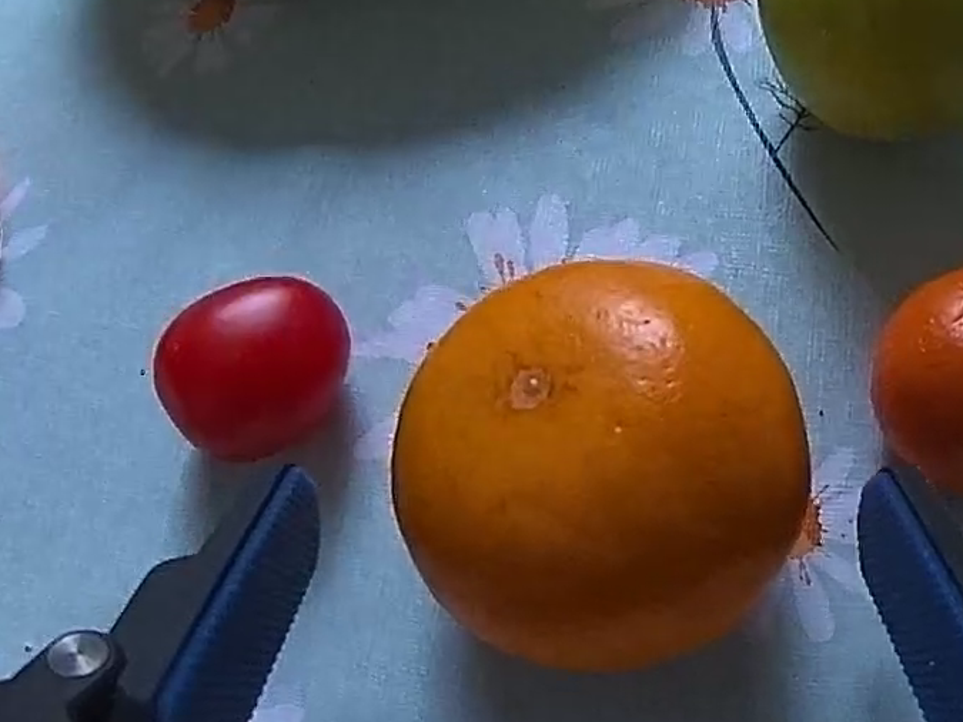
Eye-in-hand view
1. Of the two objects the orange located at (598, 464) and the red tomato located at (250, 361), which is shorter lengthwise in real life?
The red tomato
2. Looking at this image, is the red tomato located at (250, 361) placed to the right or the left of the orange located at (598, 464)?
Left
